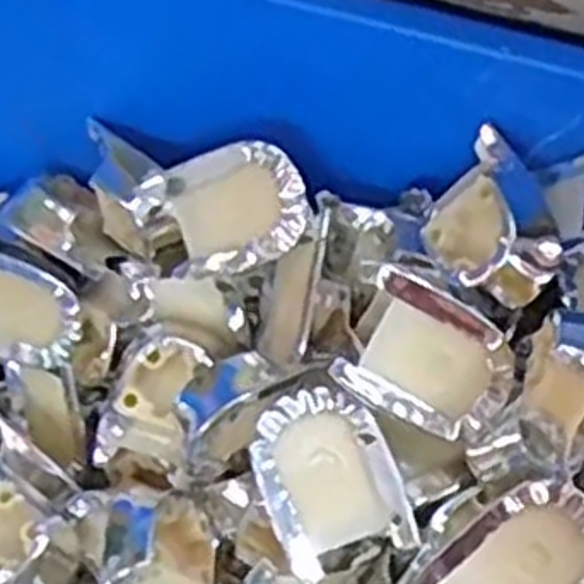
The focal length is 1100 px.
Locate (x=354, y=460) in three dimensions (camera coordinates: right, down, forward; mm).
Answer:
(19, 50, 328)

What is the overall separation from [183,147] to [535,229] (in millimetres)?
134

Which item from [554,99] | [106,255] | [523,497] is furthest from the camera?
[106,255]

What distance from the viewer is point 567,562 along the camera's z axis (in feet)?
1.029

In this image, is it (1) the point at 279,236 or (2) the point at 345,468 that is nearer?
(2) the point at 345,468

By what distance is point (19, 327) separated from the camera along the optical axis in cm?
39.2

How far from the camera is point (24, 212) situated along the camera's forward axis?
15.72 inches

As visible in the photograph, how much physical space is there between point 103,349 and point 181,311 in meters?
0.043

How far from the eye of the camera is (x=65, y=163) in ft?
1.388

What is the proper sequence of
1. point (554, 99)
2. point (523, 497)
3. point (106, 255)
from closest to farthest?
point (523, 497) → point (554, 99) → point (106, 255)

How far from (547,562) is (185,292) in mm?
148

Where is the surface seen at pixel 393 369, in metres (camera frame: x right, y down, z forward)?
(0.031, 0.024, 0.332)

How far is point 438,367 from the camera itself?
33.4cm

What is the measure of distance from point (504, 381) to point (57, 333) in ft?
0.519

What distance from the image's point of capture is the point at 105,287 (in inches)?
15.84

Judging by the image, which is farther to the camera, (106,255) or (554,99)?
(106,255)

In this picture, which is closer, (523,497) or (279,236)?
(523,497)

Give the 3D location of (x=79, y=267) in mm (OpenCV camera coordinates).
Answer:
(-75, -9, 393)

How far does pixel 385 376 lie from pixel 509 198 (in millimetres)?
65

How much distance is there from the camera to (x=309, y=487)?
1.067ft

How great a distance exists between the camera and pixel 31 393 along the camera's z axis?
0.411 metres

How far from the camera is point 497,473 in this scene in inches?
13.52

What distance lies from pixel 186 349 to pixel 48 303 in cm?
5.6
